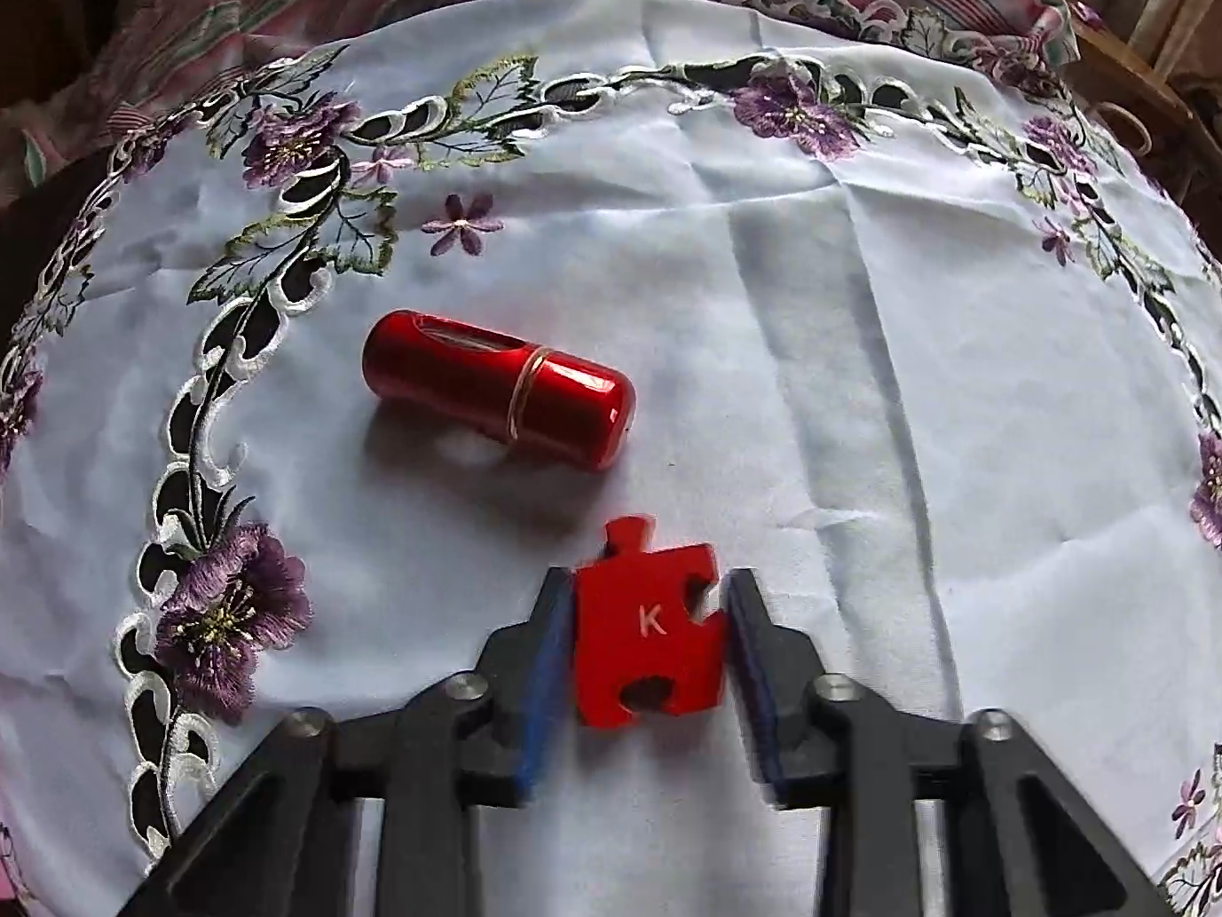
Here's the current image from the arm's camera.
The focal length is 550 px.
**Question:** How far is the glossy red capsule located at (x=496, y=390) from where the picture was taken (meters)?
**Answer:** approximately 0.123 meters

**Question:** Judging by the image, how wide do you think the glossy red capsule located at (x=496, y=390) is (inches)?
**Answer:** approximately 1.0 inches

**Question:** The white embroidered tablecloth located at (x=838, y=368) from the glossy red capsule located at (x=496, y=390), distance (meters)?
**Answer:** approximately 0.098 meters

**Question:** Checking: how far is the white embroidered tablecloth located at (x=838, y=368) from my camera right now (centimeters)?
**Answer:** approximately 15.5 centimeters

